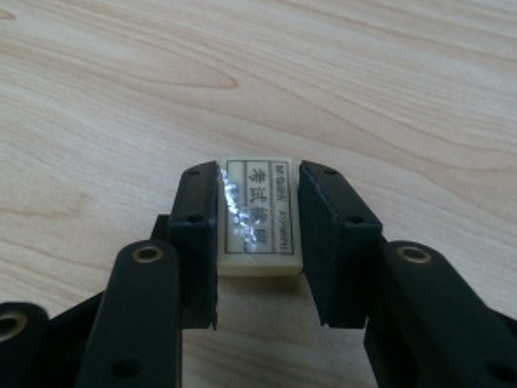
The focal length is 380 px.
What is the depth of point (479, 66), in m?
0.139
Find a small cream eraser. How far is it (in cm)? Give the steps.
Position in the image: (258, 178)
Edges: (260, 157), (260, 275)
Span in pixels = 275 − 157 = 118 px
Actual span ≈ 2.9 cm
Depth = focal length × actual span / span in pixels = 380 × 2.9 / 118 = 9.3 cm
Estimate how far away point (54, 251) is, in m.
0.109
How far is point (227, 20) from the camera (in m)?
0.152
